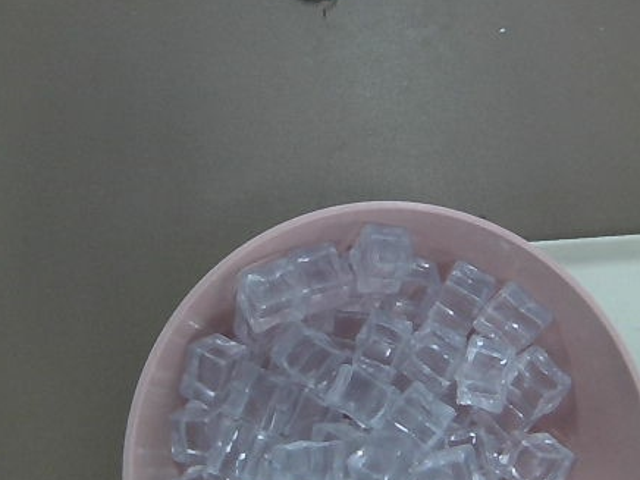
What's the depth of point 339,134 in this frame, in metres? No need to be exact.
0.40 m
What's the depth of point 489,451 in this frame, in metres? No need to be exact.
0.29 m
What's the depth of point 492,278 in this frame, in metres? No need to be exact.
0.29 m
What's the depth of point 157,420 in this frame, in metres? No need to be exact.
0.27 m
